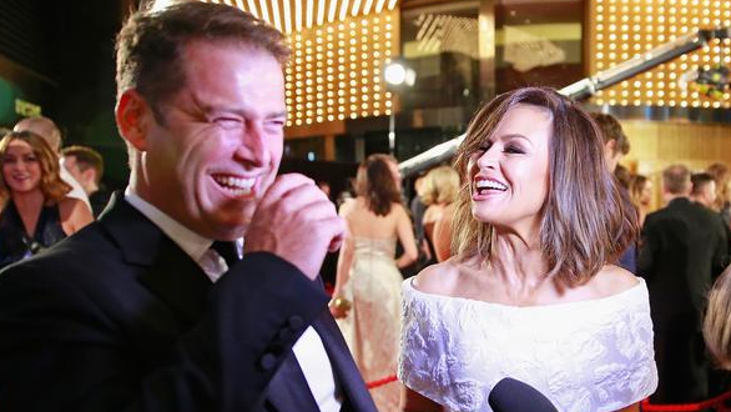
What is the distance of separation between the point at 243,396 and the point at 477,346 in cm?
100

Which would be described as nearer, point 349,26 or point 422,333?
point 422,333

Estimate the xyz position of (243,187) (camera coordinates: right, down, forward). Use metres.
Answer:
(-0.15, -0.02, 0.92)

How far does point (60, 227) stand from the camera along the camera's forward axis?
3.41 m

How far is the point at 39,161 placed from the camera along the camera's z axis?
3.43 metres

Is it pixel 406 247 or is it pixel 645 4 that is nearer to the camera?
pixel 406 247

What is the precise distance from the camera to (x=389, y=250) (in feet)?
16.5

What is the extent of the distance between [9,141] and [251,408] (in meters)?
3.13

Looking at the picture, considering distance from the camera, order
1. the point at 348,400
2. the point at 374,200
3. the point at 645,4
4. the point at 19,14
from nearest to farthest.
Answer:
1. the point at 348,400
2. the point at 374,200
3. the point at 19,14
4. the point at 645,4

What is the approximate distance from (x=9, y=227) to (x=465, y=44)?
10297mm

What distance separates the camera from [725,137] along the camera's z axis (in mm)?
12492

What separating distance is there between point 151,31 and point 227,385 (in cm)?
47

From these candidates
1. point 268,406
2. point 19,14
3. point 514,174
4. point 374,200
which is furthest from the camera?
point 19,14

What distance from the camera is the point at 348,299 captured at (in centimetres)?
494

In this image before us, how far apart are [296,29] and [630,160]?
7024mm

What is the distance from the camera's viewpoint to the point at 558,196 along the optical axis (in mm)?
1680

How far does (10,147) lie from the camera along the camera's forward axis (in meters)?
3.41

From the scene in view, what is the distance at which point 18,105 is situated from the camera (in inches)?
305

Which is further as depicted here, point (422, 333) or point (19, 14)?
point (19, 14)

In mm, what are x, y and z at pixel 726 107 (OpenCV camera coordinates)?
(5921, -1605, 12259)

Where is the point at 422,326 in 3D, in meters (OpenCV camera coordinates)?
(0.13, 0.29, 1.76)

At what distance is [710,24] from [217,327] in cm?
1346

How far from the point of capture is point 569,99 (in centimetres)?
180
